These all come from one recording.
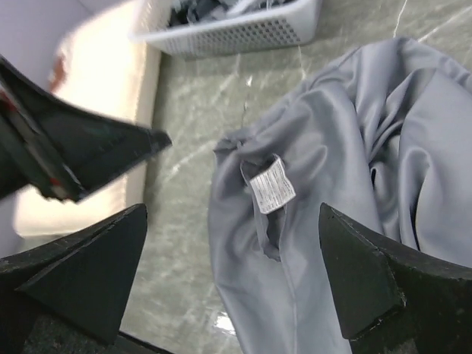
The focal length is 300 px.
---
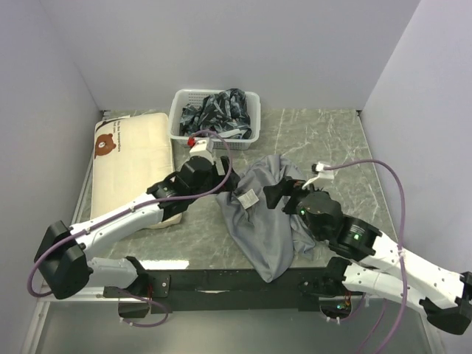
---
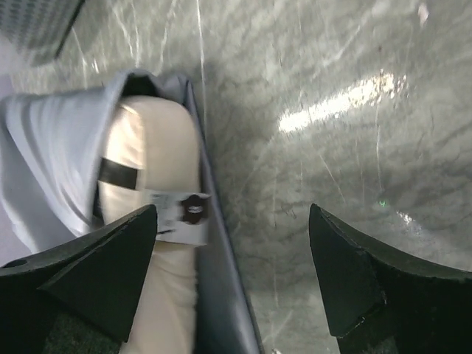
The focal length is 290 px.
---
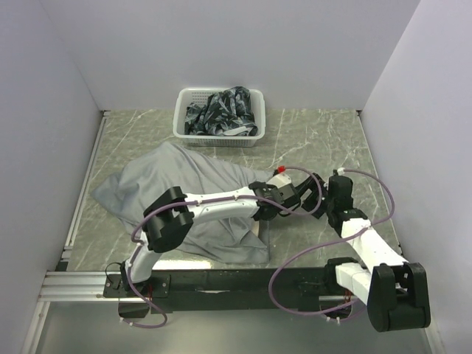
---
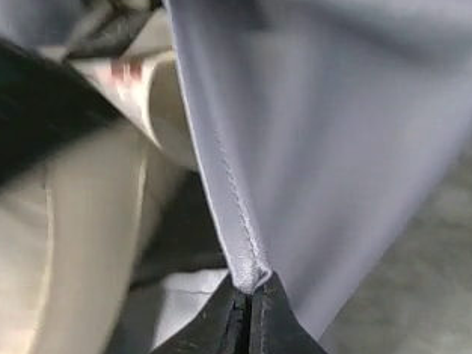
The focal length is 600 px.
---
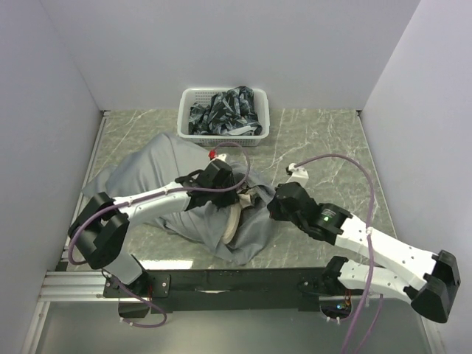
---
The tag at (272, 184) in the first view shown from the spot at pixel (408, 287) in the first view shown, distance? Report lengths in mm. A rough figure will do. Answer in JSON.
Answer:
{"value_mm": 296}
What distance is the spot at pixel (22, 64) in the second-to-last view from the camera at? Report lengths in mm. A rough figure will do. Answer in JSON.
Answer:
{"value_mm": 206}
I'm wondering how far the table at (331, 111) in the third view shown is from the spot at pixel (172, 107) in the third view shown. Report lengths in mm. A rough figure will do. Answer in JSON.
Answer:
{"value_mm": 105}
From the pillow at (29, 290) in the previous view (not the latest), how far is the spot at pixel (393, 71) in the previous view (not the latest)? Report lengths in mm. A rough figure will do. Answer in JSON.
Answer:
{"value_mm": 163}
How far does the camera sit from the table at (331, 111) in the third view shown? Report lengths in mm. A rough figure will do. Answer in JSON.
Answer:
{"value_mm": 168}
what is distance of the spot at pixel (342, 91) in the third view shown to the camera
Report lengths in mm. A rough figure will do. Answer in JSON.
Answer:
{"value_mm": 161}
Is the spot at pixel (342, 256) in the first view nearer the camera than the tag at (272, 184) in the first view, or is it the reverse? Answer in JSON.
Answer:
{"value": "spot at pixel (342, 256) in the first view"}
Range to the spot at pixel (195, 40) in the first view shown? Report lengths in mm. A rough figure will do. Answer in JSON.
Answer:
{"value_mm": 483}
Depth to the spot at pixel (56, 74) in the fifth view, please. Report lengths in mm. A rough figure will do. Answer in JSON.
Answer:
{"value_mm": 215}
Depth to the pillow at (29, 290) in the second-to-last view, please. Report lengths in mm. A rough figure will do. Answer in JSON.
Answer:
{"value_mm": 236}
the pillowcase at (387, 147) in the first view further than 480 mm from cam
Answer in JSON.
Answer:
{"value": false}
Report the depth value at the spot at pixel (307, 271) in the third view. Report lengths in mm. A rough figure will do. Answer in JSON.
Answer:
{"value_mm": 208}
